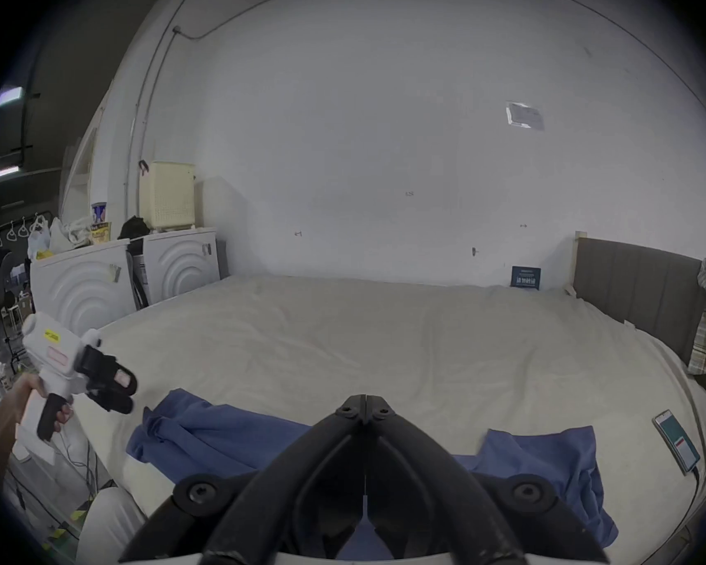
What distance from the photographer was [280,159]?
128.4 centimetres

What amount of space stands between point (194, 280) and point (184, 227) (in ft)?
1.437

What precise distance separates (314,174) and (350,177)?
8.69 inches

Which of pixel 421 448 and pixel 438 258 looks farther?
pixel 438 258

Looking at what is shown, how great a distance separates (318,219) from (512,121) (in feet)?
4.012

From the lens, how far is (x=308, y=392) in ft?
1.236

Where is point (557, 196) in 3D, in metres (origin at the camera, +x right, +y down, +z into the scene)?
(1.067, -0.475, 0.867)

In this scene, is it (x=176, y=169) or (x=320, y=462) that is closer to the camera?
(x=320, y=462)

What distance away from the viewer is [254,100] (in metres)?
1.239

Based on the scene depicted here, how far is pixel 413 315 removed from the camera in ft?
2.303

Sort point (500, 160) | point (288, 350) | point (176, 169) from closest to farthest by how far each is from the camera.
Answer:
point (288, 350), point (500, 160), point (176, 169)

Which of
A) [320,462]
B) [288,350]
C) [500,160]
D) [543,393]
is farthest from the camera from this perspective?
[500,160]

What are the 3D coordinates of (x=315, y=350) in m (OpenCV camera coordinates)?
(-0.085, 0.153, 0.509)

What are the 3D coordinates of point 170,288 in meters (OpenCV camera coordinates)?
(-1.023, 0.020, 1.058)

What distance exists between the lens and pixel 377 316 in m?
0.700

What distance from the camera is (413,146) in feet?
3.459

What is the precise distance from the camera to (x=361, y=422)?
0.276 feet

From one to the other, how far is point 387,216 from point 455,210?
34.8cm

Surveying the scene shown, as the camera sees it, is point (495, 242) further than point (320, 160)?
No

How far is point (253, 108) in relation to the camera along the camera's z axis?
1.256 m

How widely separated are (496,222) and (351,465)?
1.250 metres

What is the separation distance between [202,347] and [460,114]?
4.804 feet

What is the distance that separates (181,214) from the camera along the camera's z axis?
4.299 feet
